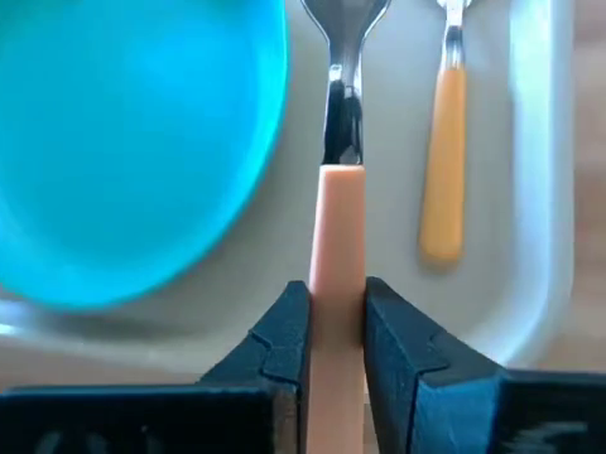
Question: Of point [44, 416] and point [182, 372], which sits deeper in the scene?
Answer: Point [182, 372]

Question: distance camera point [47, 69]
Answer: 281 millimetres

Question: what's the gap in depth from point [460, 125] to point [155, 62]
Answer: 59 millimetres

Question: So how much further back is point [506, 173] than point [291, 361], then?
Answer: 135 millimetres

